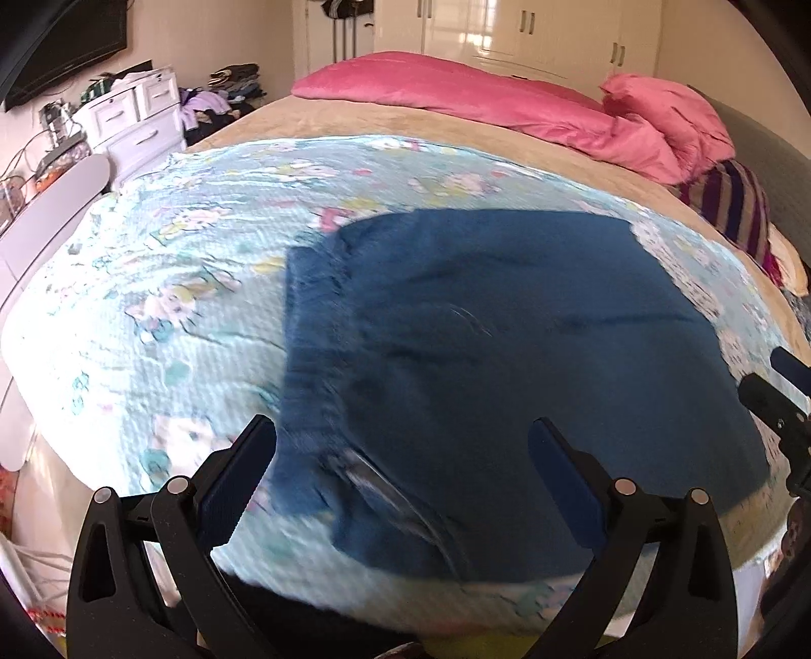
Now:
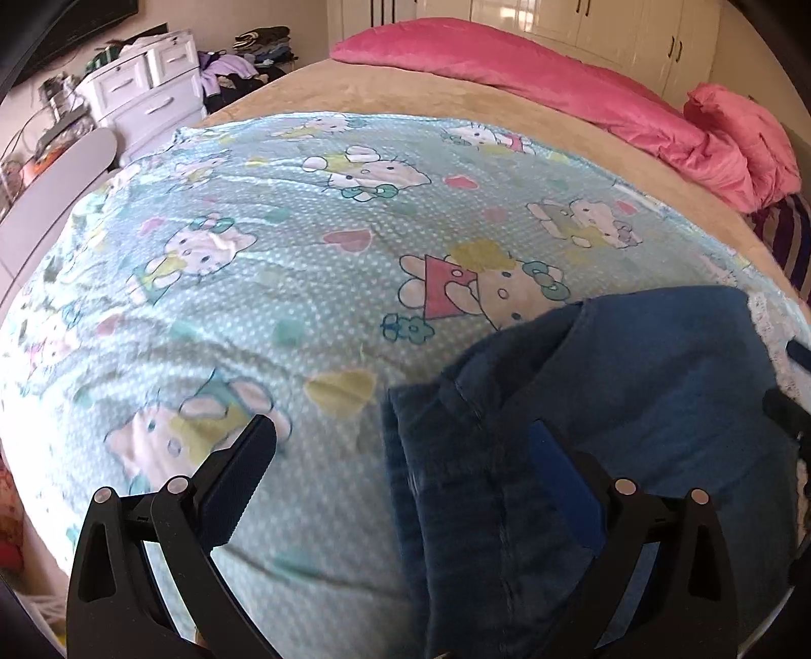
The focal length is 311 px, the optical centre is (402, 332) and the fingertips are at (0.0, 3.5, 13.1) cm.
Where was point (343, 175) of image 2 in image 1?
[287, 175]
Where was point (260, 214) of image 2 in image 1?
[235, 199]
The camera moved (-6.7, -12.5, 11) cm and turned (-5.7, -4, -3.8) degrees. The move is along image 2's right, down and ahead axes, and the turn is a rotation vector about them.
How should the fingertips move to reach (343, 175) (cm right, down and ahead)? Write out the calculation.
Match in image 1: (287, 175)
Lens distortion: too large to triangulate
Depth by eye: about 25.6 cm
Right of the camera: about -5.4 cm
Down from the camera: about -14.5 cm
From the fingertips = (right, down, depth) - fingertips = (-5.4, -14.5, 25.6) - (0.0, 3.5, 13.1) = (-5.4, -18.0, 12.5) cm
Would closing now pinch that exact spot? no
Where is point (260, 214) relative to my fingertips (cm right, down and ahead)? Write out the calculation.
Match in image 1: (235, 199)
Lens distortion: too large to triangulate
Depth by eye: about 22.3 cm
Right of the camera: about -11.6 cm
Down from the camera: about -9.7 cm
From the fingertips = (right, down, depth) - fingertips = (-11.6, -9.7, 22.3) - (0.0, 3.5, 13.1) = (-11.6, -13.2, 9.2) cm
Would closing now pinch that exact spot? no
